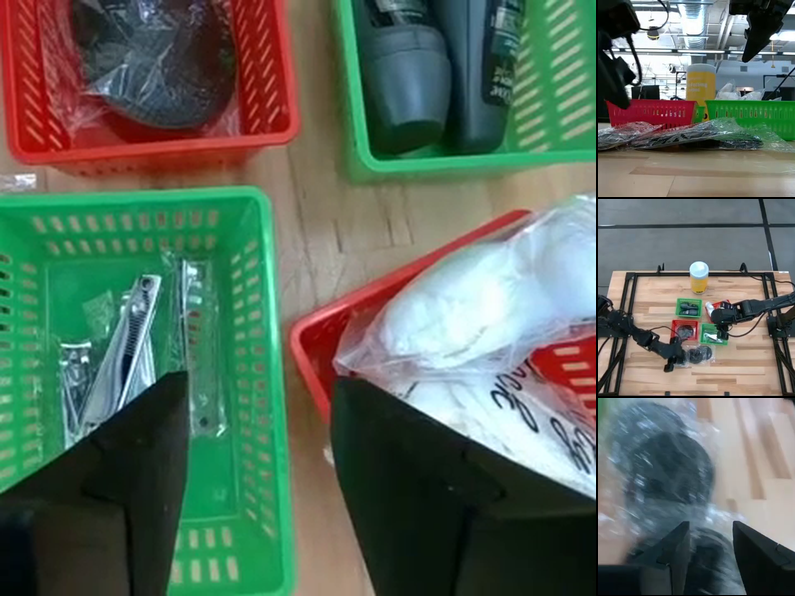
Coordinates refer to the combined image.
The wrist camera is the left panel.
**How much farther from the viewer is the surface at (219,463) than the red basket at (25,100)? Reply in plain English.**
The surface at (219,463) is more remote from the camera than the red basket at (25,100) by 1.7 inches.

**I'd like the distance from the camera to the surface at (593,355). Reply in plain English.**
The camera sees the surface at (593,355) at a depth of 9.2 inches.

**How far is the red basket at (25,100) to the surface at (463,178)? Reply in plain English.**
The estimated distance from the surface at (463,178) to the red basket at (25,100) is 8.1 inches.

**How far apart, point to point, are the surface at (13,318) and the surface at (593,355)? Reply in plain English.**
Straight-line distance, the surface at (13,318) to the surface at (593,355): 9.2 inches.

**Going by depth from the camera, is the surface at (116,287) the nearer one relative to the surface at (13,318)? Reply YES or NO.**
NO

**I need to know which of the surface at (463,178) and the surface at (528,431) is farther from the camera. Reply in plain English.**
Measured from the camera, the farther of the surface at (463,178) and the surface at (528,431) is the surface at (463,178).

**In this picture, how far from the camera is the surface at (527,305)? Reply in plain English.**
The surface at (527,305) lies at roughly 7.1 inches from the camera.

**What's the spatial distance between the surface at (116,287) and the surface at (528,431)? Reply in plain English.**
The direct distance between the surface at (116,287) and the surface at (528,431) works out to 6.8 inches.

